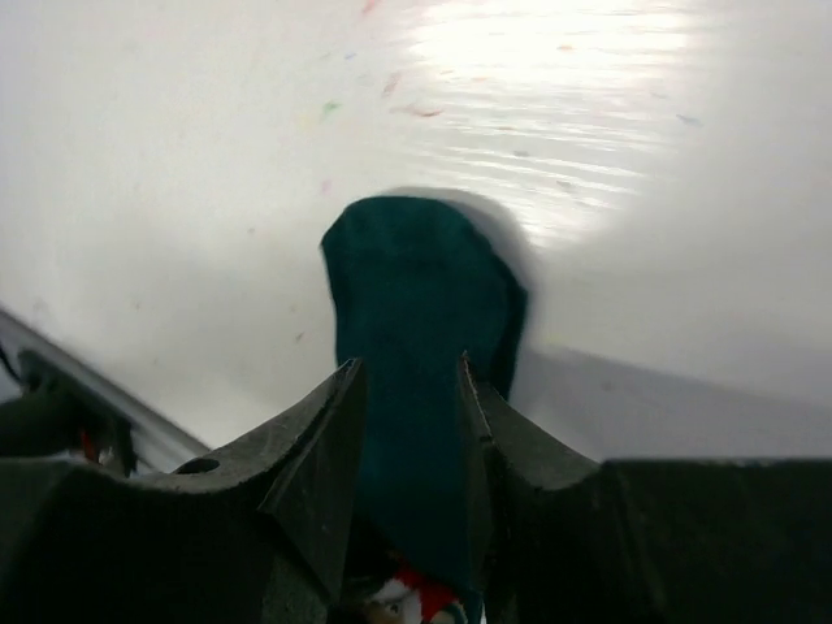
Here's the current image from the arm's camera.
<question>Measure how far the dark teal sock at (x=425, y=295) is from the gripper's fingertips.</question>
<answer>44 mm</answer>
